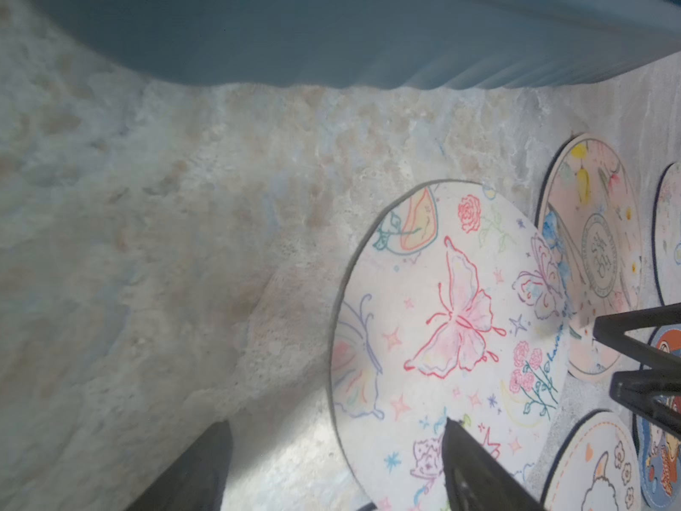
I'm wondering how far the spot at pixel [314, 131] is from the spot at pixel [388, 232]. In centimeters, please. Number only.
5.0

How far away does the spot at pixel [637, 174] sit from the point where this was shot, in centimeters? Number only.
26.2

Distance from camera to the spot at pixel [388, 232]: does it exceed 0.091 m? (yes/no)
Yes.

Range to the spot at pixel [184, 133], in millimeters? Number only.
89

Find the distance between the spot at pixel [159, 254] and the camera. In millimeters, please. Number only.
86

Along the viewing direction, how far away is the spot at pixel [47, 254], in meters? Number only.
0.074

